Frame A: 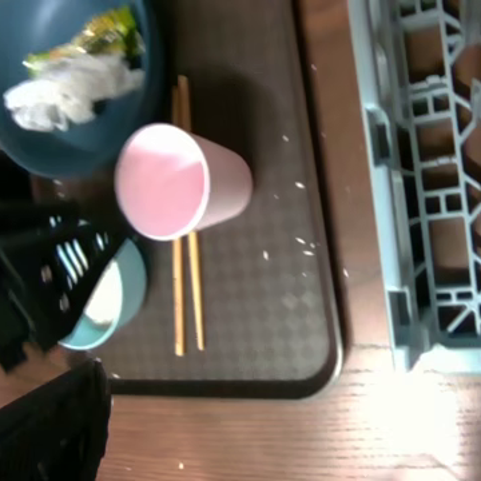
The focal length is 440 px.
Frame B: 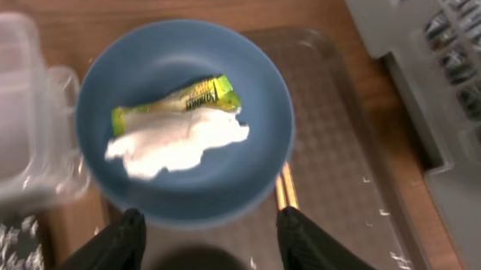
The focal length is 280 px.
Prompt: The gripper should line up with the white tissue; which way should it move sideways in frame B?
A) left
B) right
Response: A) left

